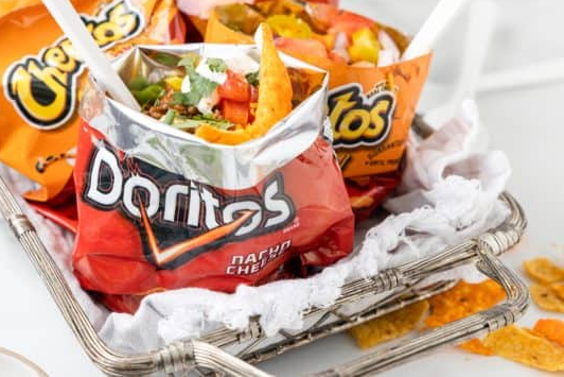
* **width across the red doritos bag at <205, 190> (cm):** 13.0
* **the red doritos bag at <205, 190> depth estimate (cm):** 71.9
